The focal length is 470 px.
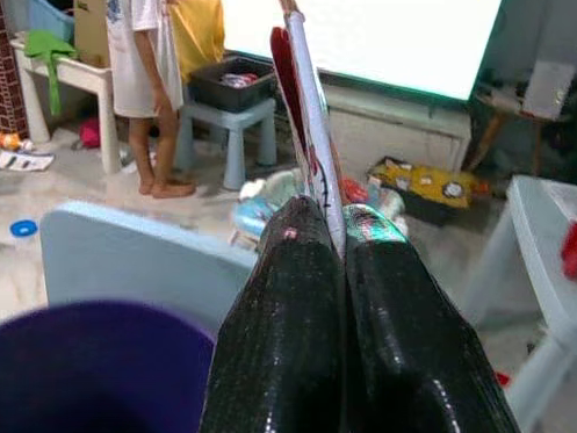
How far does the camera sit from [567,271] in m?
0.82

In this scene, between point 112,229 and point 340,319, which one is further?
point 112,229

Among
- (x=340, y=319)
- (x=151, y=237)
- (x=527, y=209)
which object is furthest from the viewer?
(x=527, y=209)

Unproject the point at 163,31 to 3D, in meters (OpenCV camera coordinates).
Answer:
(-0.377, -0.554, 1.393)

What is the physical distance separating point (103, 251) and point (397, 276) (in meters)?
0.51

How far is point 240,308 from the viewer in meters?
0.07

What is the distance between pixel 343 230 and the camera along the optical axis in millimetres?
80

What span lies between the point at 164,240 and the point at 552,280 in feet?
2.18

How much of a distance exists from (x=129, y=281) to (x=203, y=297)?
0.309 ft

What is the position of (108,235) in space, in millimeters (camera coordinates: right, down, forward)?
(-193, 19, 509)

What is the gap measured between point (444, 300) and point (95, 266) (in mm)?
530

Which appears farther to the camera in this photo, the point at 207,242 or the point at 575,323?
the point at 575,323

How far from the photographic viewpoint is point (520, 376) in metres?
0.84

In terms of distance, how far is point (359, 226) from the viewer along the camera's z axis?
8.0 cm

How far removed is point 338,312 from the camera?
0.209 ft

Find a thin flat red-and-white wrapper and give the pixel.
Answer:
(298, 48)

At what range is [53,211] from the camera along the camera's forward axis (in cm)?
52.7

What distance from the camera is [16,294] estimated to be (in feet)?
4.21
